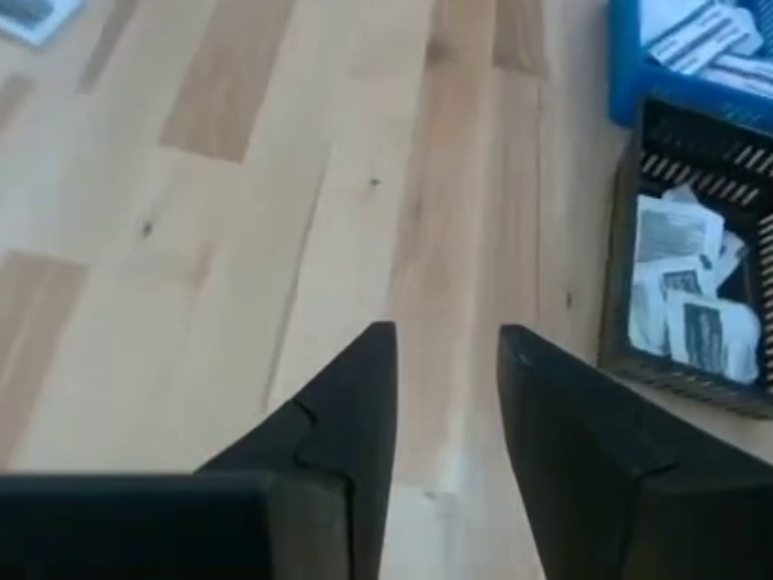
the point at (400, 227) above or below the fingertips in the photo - Above
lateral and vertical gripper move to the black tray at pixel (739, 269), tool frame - Right 17.9 centimetres; down 7.4 centimetres
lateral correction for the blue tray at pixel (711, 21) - Right
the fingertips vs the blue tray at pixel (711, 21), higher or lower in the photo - Lower
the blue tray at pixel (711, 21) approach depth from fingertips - 31.2 centimetres
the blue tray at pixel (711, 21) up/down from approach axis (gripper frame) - Up 5.3 centimetres
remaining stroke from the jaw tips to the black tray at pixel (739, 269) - 21.5 centimetres
